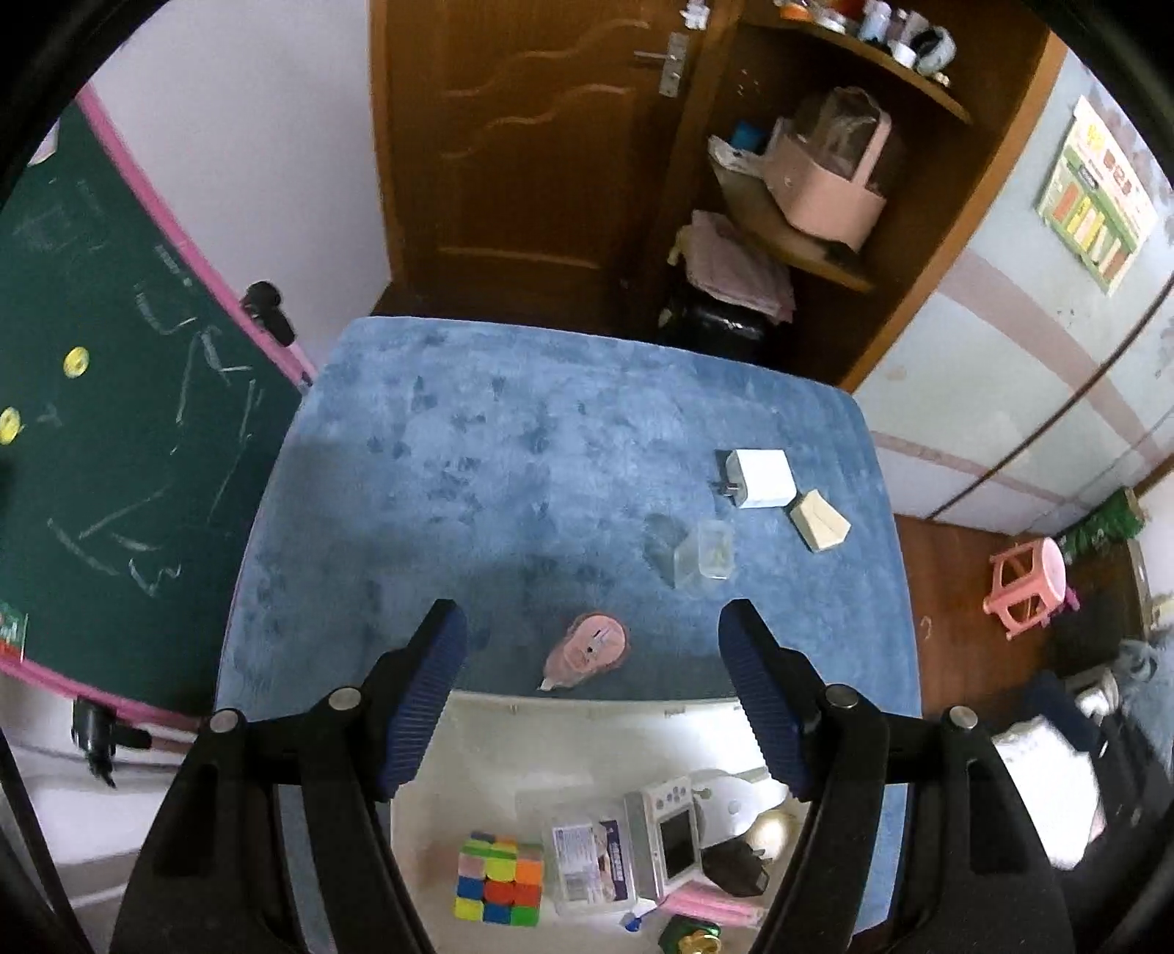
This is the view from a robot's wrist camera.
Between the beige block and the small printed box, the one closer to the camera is the small printed box.
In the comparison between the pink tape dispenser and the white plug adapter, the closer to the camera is the pink tape dispenser.
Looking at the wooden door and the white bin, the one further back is the wooden door.
